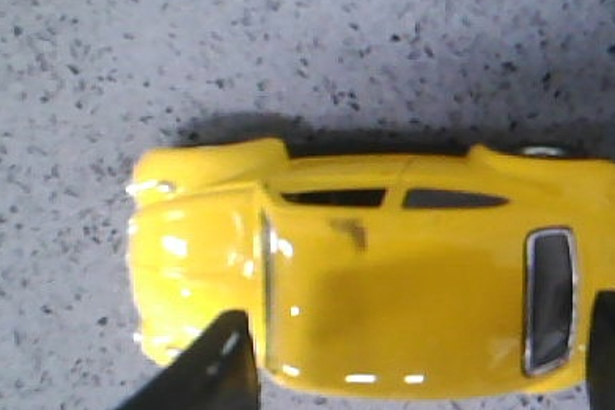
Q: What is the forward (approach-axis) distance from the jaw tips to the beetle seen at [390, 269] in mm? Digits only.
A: 19
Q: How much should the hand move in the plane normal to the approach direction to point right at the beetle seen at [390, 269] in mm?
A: left by 7; up by 5
